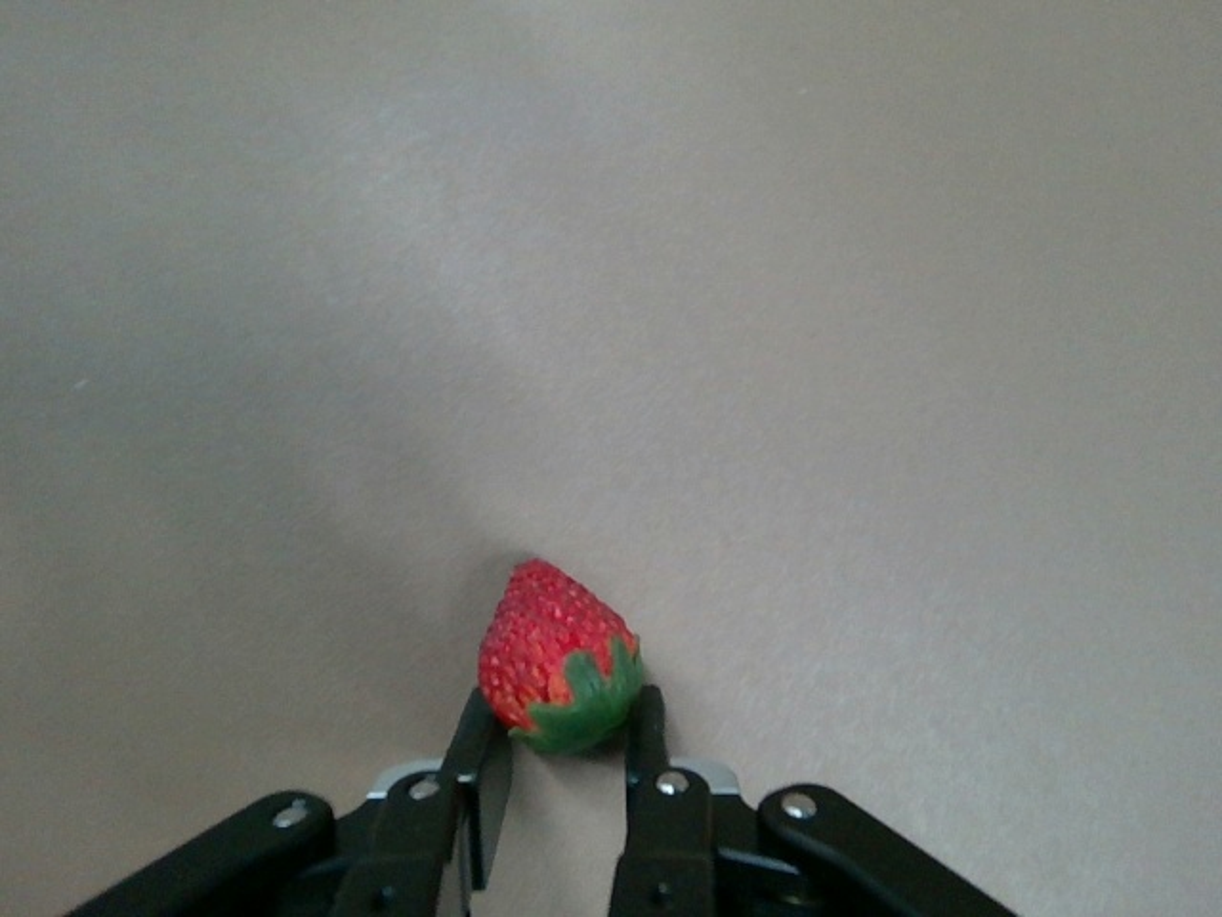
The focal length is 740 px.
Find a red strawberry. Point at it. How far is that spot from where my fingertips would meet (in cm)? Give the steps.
Where the fingertips would meet: pixel (567, 730), depth ≈ 16.4 cm
Red strawberry: pixel (562, 677), depth ≈ 13.4 cm
Forward = object depth - fingertip depth = 13.4 - 16.4 = -3.0 cm
Right of the fingertips ≈ 0.1 cm
Down from the fingertips ≈ -2.1 cm
Total distance = √(forward² + right² + down²) = √((-3.0)² + 0.1² + (-2.1)²) = 3.7 cm
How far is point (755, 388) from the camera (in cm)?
17.3
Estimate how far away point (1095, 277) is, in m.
0.182
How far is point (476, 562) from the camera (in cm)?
16.4
